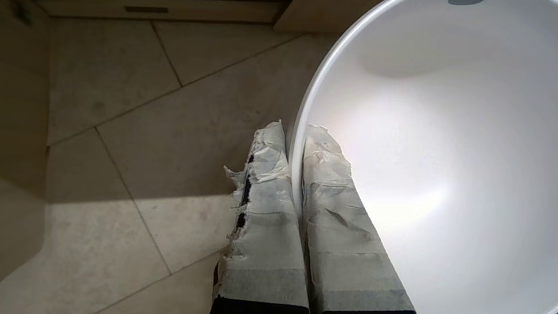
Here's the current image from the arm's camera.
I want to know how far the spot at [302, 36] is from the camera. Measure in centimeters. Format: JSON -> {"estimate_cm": 79.7}
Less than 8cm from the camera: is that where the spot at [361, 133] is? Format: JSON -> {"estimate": false}
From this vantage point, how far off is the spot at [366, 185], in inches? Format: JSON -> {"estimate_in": 5.8}
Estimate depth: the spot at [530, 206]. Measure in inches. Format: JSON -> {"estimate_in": 5.3}
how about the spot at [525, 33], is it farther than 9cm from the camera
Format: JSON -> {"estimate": true}
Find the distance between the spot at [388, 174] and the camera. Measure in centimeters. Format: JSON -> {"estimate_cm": 14.8}
